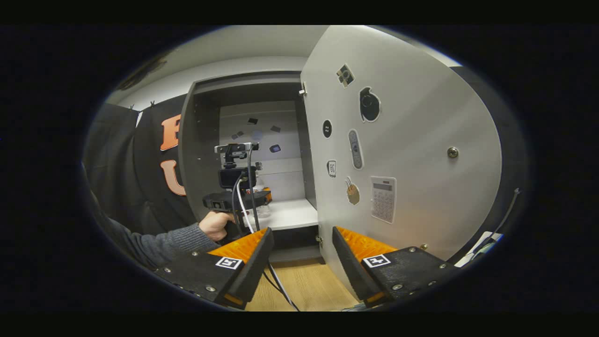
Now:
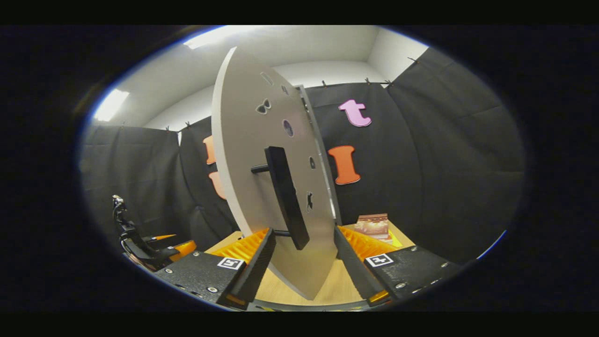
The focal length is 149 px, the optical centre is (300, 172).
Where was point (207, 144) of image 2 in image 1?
[165, 127]
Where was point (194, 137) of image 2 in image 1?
[153, 119]
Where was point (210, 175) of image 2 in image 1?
[162, 164]
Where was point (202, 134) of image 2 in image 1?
[162, 115]
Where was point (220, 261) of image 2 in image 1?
on the gripper
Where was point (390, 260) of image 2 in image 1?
on the gripper
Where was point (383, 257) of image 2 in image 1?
on the gripper
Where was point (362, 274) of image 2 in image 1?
on the gripper
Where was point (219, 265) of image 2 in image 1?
on the gripper
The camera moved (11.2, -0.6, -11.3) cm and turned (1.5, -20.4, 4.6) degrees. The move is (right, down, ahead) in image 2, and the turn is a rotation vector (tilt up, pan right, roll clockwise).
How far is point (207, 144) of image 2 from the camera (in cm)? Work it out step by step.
In image 1: (165, 127)
Lens distortion: too large to triangulate
Depth by eye ≈ 107.4 cm
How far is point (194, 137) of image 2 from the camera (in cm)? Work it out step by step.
In image 1: (153, 119)
Lens distortion: too large to triangulate
Depth by eye ≈ 108.3 cm
